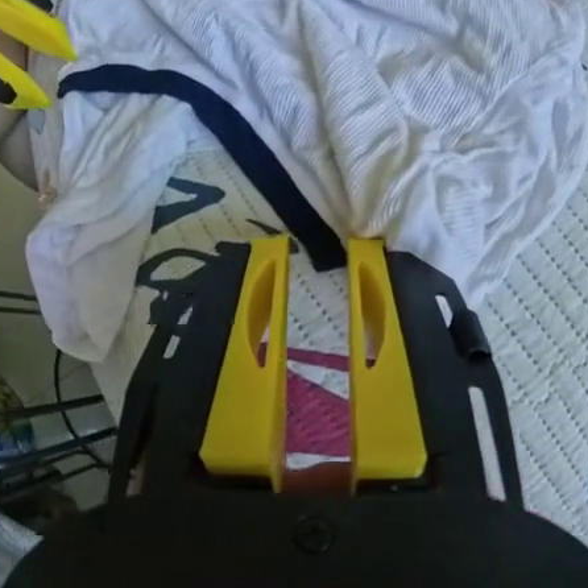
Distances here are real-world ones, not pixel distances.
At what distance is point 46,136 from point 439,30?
10.55 inches

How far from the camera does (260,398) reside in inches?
2.89

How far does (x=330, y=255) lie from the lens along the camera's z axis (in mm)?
169

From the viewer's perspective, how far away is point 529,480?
140 mm

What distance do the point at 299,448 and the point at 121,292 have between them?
11.8 centimetres

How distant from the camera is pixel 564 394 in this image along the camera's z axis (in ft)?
0.465

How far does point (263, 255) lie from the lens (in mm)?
107

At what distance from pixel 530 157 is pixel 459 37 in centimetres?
7.9

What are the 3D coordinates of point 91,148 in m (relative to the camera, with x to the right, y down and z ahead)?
(-0.125, -0.085, 0.197)

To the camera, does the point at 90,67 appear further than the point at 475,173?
Yes

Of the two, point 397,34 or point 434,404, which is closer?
point 434,404

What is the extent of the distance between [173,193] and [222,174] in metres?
0.029

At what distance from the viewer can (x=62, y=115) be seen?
207 mm

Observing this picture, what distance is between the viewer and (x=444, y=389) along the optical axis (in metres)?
0.072

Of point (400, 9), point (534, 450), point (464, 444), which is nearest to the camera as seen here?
point (464, 444)

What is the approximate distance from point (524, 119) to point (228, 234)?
16.0 centimetres

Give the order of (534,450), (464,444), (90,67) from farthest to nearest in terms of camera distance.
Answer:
(90,67) → (534,450) → (464,444)

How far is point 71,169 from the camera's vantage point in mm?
200

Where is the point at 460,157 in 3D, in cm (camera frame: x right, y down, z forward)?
(7.7, -6.2, 15.3)

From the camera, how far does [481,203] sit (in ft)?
0.489

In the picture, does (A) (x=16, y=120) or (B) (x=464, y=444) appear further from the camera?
(A) (x=16, y=120)

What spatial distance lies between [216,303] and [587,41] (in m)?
0.271

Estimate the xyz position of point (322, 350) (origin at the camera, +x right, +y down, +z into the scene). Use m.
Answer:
(0.012, 0.025, 0.165)
